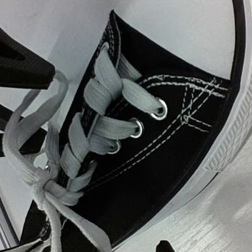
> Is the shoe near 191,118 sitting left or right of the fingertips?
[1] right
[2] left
1
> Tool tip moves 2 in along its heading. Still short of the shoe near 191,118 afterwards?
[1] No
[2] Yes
1
